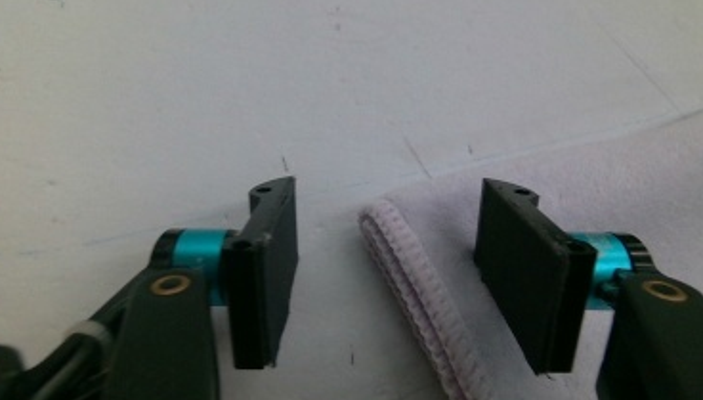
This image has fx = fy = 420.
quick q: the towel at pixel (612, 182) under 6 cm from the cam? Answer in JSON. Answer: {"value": false}
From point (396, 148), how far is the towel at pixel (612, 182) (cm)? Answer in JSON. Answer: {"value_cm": 8.1}
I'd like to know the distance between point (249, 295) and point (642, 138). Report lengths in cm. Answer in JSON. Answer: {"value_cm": 17.8}
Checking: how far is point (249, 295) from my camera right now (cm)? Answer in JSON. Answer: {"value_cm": 6.7}
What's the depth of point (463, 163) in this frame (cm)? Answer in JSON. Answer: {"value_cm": 14.1}
